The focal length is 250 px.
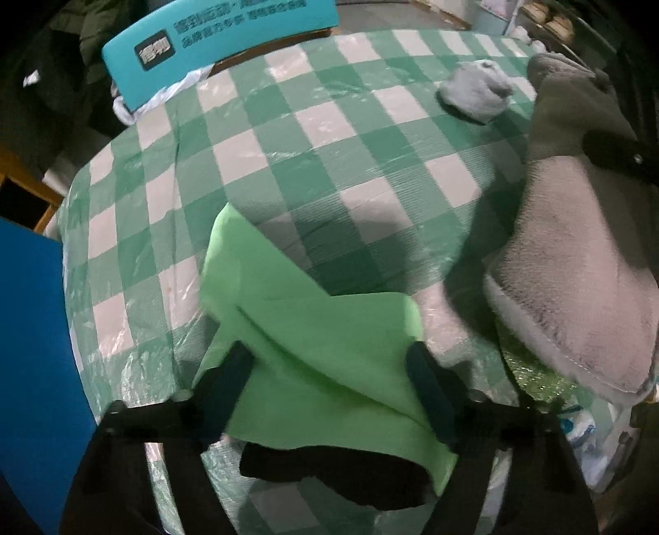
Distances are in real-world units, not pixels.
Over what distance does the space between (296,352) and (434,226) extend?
0.324 ft

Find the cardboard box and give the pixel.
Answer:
[33,350]

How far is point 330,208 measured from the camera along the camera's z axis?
0.133 meters

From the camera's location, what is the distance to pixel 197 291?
0.122 m

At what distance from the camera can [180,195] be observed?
0.132 m

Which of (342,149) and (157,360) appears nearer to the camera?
(157,360)

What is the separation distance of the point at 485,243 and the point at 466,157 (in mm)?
62

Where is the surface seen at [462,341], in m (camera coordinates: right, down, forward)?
(0.071, 0.034, 0.117)

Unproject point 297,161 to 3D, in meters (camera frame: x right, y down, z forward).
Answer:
(-0.018, -0.068, 0.137)

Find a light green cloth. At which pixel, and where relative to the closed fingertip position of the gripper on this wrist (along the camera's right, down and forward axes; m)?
(313,329), offset (-0.007, -0.011, -0.018)

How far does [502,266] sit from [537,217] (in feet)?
0.091

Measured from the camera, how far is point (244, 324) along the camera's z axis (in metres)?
0.114

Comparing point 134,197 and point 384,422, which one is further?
point 134,197

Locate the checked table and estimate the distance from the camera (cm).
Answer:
(329, 123), 14.1 cm

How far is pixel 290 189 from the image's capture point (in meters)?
0.135

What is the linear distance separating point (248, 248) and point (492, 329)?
0.139m

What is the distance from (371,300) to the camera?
11.9cm

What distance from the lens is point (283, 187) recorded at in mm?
135

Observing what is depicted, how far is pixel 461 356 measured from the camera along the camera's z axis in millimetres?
116
